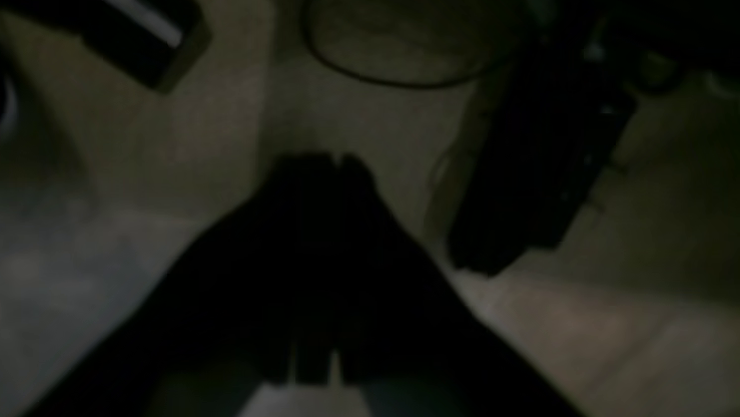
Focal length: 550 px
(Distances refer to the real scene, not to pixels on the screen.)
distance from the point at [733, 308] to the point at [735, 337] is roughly two inches
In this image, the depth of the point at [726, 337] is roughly thirty inches.
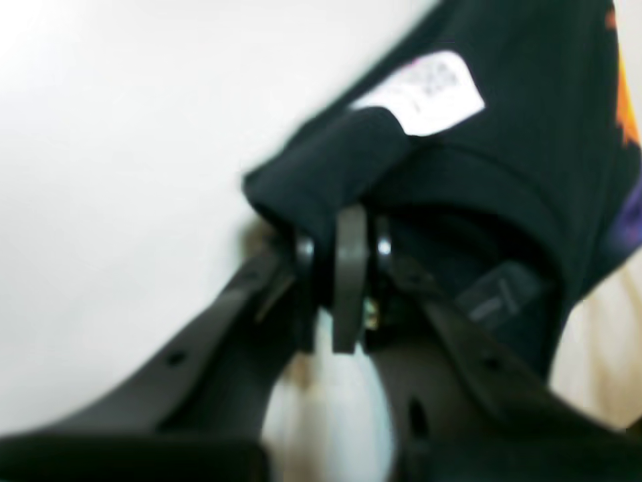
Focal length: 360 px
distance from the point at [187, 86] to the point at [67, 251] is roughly three inches
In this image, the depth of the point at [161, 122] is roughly five inches.
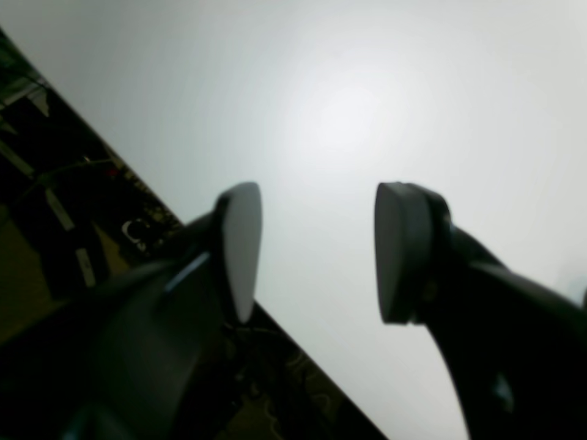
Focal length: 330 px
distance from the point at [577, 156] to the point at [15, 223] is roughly forty-five inches
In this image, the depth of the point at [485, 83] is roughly eleven inches.
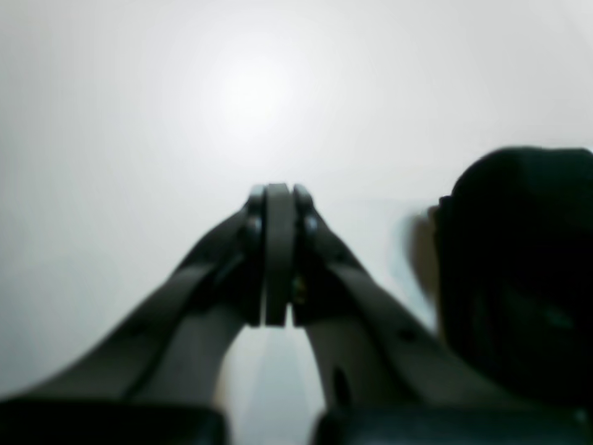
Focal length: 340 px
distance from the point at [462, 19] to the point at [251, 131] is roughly seven inches
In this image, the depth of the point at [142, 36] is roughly seven inches.
